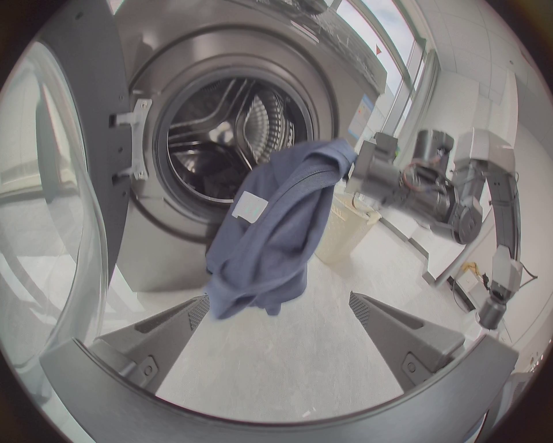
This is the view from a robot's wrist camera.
Question: Give the range difference of the point at 227,143 relative to the point at 304,118. Reply in plain English.
Answer: Measured from the camera, the point at 227,143 sits behind the point at 304,118 by 21.8 cm.

Question: Give the range difference of the point at 338,216 relative to the point at 254,135. Reply in plain English.
Answer: Measured from the camera, the point at 338,216 sits behind the point at 254,135 by 20.0 cm.

Question: what is distance between the point at 304,118 and the point at 335,171
Reply in plain English.
Answer: The estimated distance from the point at 335,171 to the point at 304,118 is 19.1 cm.

Question: Looking at this photo, what's the depth of the point at 290,240? Reply in plain English.
Answer: Measured from the camera, the point at 290,240 is 15.8 cm away.

